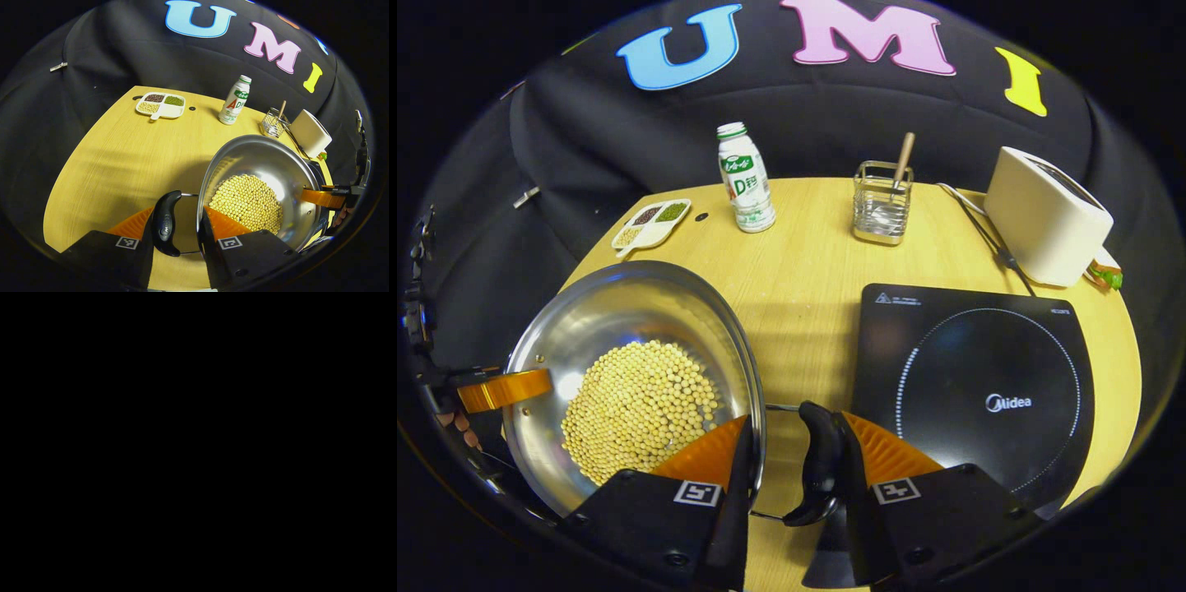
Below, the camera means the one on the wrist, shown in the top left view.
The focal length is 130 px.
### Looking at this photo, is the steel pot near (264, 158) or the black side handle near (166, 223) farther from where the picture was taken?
The steel pot

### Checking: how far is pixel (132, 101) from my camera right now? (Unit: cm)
41.7 centimeters

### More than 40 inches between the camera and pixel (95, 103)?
No

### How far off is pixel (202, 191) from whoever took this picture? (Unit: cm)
11.8 centimeters

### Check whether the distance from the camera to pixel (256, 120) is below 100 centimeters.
Yes

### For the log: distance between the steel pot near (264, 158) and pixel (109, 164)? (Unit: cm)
31.9 centimeters

